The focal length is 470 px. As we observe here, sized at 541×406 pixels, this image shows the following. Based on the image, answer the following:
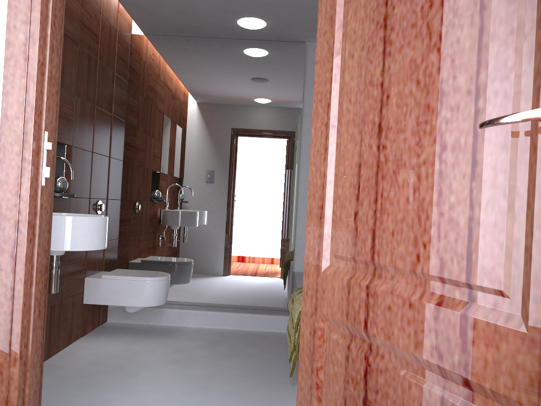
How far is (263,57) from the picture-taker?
3.82 meters

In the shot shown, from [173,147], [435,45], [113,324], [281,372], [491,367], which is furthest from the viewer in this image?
[173,147]

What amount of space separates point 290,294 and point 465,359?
317cm

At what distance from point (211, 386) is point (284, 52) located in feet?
8.55

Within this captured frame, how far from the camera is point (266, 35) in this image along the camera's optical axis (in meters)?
3.72

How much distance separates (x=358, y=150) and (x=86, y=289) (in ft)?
9.02

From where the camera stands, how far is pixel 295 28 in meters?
3.55

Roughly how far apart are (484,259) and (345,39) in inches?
23.1

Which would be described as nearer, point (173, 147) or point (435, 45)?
point (435, 45)

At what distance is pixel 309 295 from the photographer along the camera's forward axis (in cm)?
109

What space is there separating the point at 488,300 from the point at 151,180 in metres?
3.43

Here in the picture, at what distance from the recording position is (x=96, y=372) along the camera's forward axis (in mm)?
2578

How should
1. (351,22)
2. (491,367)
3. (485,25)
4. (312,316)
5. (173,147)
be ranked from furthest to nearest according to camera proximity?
(173,147) > (312,316) > (351,22) > (485,25) > (491,367)

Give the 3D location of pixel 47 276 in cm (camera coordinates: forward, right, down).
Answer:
(130, -62, 20)

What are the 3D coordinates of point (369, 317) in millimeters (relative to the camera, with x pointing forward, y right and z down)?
(879, 185, 216)

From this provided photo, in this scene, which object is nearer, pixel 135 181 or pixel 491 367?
pixel 491 367

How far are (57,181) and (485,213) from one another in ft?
8.33

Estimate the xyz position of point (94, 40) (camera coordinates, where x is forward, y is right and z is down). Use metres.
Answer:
(3.14, -1.18, -1.09)

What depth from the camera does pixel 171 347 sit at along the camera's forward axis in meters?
3.11

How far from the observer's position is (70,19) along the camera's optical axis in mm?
2782

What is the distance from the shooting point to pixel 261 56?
382 cm

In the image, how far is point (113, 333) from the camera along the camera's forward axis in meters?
3.35

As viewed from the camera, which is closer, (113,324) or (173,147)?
(113,324)
